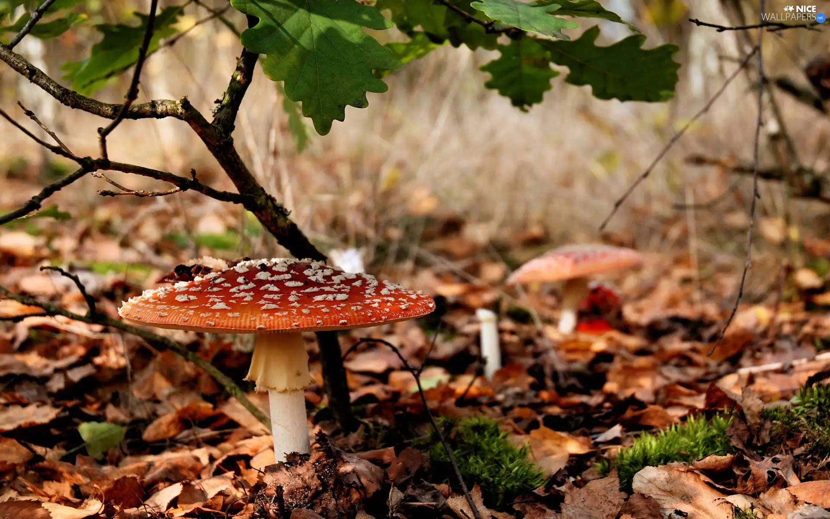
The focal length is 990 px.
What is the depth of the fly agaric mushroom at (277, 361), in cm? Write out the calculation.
Endpoints: (139, 295), (309, 453)
Actual span ≈ 11.2 cm
Span in pixels = √((309 - 139)² + (453 - 295)²) = 232 px
Distance from the camera = focal length × actual span / span in pixels = 990 × 11.2 / 232 = 47.8 cm
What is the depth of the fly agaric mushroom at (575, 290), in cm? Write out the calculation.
Endpoints: (639, 252), (560, 332)
Actual span ≈ 8.6 cm
Span in pixels = √((639 - 560)² + (332 - 252)²) = 112 px
Distance from the camera = focal length × actual span / span in pixels = 990 × 8.6 / 112 = 76.0 cm
